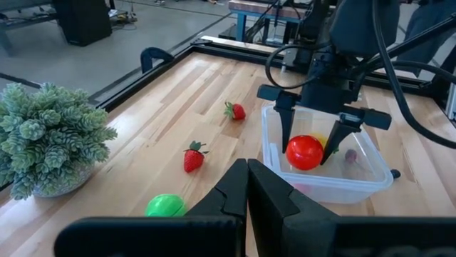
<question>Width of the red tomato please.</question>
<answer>Approx. 53 mm.</answer>
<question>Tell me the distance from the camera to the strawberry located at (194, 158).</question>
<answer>Approx. 365 mm.</answer>
